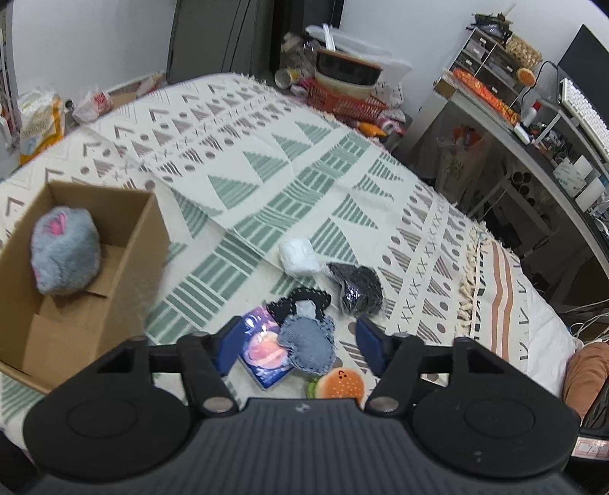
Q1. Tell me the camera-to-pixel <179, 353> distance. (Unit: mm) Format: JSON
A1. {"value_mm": 83}

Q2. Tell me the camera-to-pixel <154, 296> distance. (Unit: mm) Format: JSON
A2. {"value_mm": 271}

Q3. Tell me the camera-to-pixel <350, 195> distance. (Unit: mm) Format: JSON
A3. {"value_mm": 444}

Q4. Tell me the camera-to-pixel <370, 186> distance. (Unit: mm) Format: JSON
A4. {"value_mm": 476}

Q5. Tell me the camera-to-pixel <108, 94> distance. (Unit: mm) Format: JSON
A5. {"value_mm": 1010}

